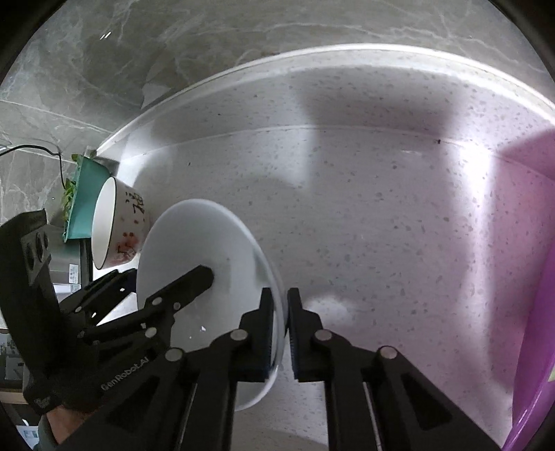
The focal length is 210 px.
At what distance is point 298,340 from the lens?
7.6 cm

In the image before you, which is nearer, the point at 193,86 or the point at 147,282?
the point at 193,86

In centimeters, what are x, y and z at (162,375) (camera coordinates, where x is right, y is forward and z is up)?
(-3.7, 4.9, -4.3)

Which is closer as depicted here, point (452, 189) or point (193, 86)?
point (452, 189)

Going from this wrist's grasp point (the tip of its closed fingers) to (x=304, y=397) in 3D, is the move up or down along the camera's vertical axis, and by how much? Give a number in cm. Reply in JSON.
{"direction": "down", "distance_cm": 7.9}

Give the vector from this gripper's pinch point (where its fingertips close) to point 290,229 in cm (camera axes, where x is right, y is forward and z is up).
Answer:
(0.7, 1.0, 4.2)

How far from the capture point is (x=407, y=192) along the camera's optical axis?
108 millimetres

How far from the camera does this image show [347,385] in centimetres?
4.9

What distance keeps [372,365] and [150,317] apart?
11.5 centimetres

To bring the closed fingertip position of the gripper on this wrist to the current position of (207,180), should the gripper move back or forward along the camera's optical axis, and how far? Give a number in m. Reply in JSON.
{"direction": "forward", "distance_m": 0.050}

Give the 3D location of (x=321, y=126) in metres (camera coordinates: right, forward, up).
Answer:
(0.031, 0.133, 0.079)

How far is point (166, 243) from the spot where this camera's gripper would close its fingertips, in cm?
9.4

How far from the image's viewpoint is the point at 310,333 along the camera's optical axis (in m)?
0.080

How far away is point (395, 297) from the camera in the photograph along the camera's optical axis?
106 millimetres

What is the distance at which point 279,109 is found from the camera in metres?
0.124

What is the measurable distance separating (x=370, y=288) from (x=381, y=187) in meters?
0.061

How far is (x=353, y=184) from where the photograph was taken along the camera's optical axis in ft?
0.405

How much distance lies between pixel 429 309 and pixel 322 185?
0.105 m

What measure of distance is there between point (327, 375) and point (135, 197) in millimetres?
239

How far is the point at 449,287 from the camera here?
0.091 m

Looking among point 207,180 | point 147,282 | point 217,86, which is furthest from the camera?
point 207,180

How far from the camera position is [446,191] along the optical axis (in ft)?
0.315

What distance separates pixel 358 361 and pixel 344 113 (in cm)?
13.1

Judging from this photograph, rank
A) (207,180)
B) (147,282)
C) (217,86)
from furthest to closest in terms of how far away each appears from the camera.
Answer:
(207,180) > (147,282) > (217,86)

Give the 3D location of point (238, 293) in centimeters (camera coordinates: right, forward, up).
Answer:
(-2.8, 14.8, -4.0)

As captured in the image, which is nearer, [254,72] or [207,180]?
[254,72]

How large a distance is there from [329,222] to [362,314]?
60 millimetres
